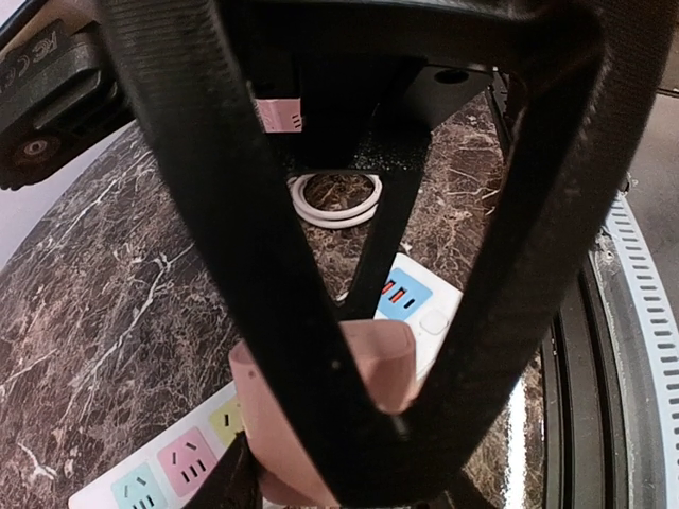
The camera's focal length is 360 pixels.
In this picture, how far from the camera is pixel x=297, y=459?
Along the camera's viewing axis, pixel x=297, y=459 is 0.074 meters out.
camera to pixel x=279, y=287 distance pls
Measured from the camera, pixel x=279, y=287 is 0.034 meters away.
Relative to pixel x=92, y=453, how far back does pixel x=139, y=223 sit?
How much farther pixel x=139, y=223 is than pixel x=92, y=453 from the camera: 0.192 meters.
What is the direct line distance between pixel x=613, y=243 and pixel x=121, y=419?
Pixel x=613, y=243 and pixel x=121, y=419 are 0.435 meters apart.
